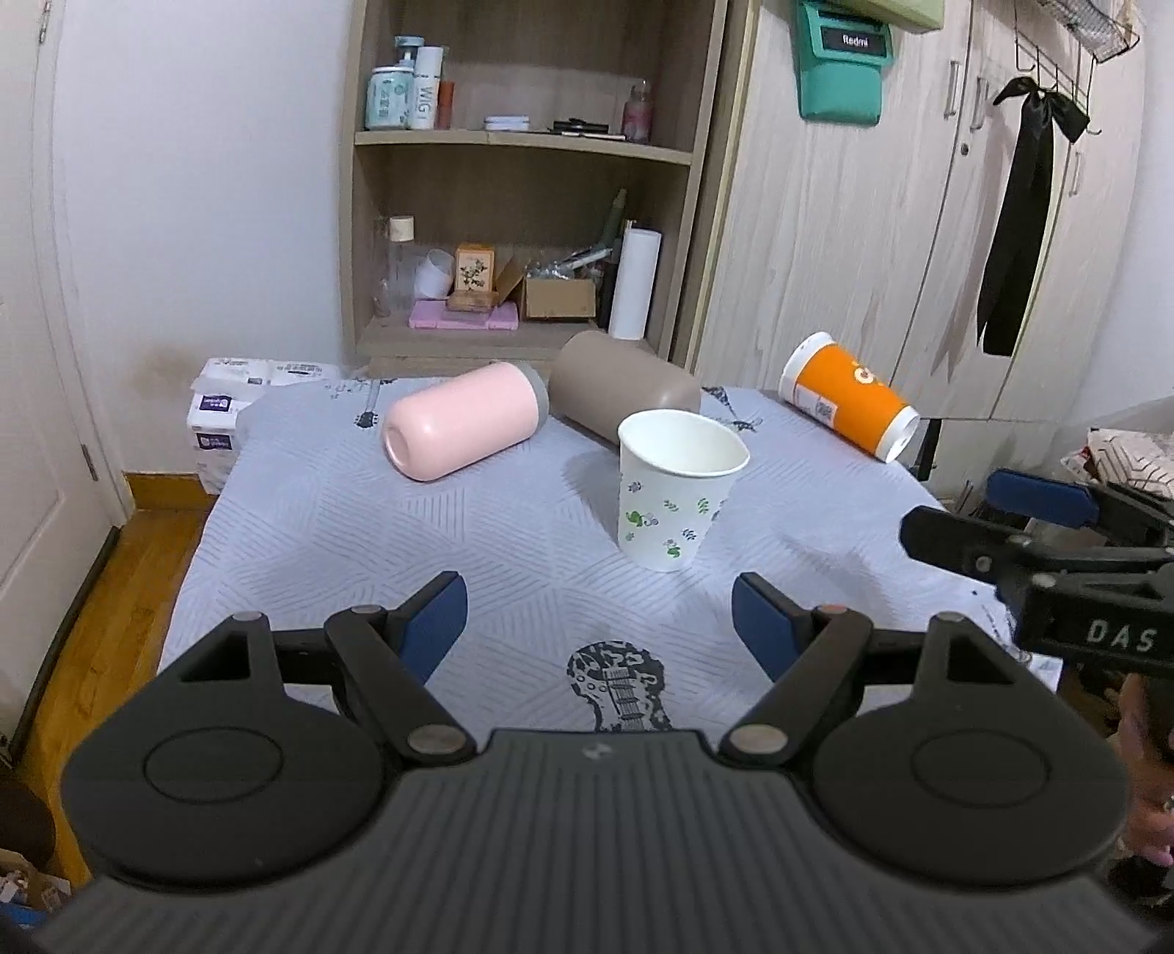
Can you tell me if the pink cylindrical tumbler at x=450, y=425 is right or left of the orange paper cup at x=825, y=382 in this shot?
left
If the robot picked up the tan bottle at x=605, y=379, which horizontal direction would it need to carry it to reach the orange paper cup at x=825, y=382?
right
The white paper cup at x=658, y=472 needs to end up where the pink cylindrical tumbler at x=450, y=425 is; how far left/right, up/down and forward/back should it go by the camera's axes? I need it in centimetres.
left 12.7 cm, up 2.8 cm and forward 6.7 cm
So to get the orange paper cup at x=825, y=382 to the white paper cup at x=658, y=472, are we moving it closer to the camera or farther from the camera?
closer
